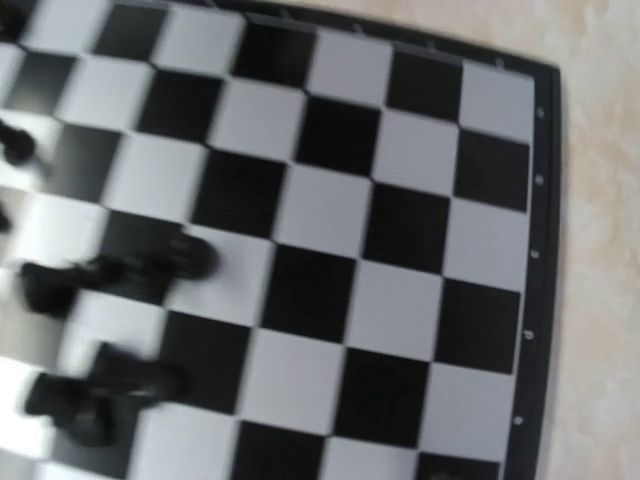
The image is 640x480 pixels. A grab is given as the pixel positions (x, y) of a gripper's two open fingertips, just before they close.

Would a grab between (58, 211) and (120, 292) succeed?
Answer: No

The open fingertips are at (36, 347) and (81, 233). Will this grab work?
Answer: Yes

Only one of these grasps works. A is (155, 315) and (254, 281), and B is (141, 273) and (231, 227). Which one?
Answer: B

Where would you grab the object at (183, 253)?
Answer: [[140, 269], [232, 230]]

